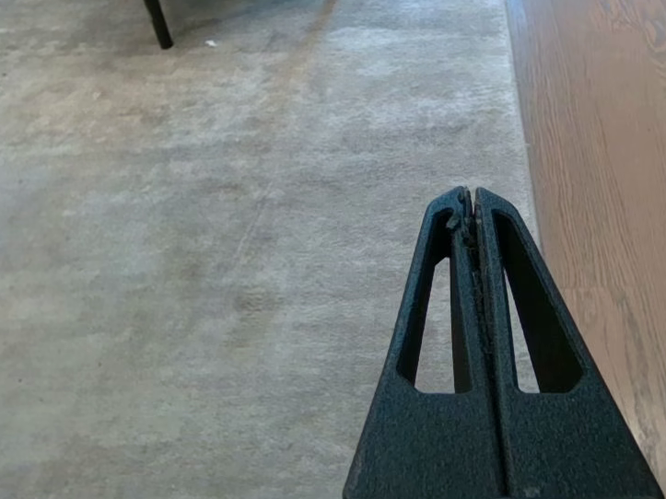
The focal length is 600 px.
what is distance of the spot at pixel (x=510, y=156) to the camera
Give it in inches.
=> 39.5
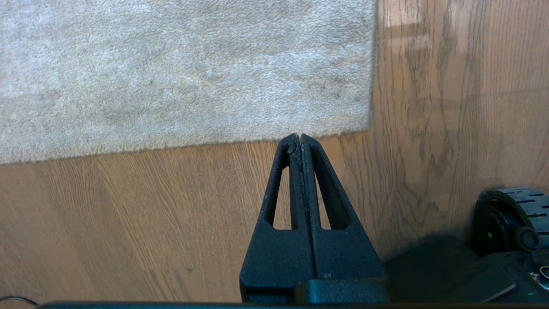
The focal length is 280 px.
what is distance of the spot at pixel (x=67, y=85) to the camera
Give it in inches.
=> 17.8
